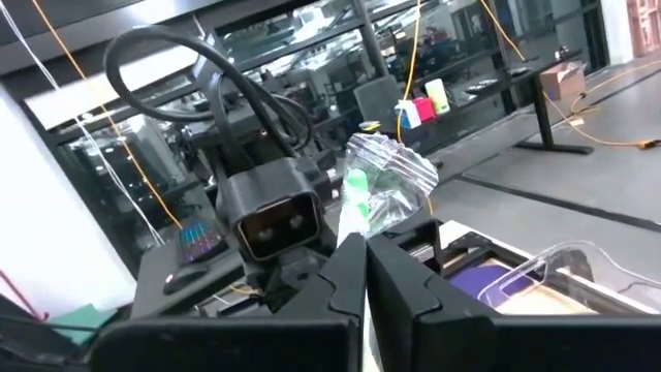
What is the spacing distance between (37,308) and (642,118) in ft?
17.799

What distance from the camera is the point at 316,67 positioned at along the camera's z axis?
365.7 centimetres

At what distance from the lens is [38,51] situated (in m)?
2.664

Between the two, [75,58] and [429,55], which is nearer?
[75,58]

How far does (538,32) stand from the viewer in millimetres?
4086

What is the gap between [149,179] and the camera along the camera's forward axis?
324.2 cm

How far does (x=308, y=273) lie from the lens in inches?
7.96

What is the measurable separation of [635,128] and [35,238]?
5081mm

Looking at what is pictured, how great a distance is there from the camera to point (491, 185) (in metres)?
2.829

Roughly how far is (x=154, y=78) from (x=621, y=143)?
4036 mm

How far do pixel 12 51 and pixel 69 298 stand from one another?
2.086 metres

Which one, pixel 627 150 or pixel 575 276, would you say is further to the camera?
pixel 627 150

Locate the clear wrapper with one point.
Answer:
[355, 219]

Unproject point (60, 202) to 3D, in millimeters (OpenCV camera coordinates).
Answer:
(-2389, 143, 2871)

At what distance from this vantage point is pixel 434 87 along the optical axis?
2244 mm

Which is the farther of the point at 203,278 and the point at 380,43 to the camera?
the point at 380,43

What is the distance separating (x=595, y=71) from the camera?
174.37 inches

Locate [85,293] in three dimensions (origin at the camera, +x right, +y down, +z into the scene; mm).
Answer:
(-2281, 984, 3012)
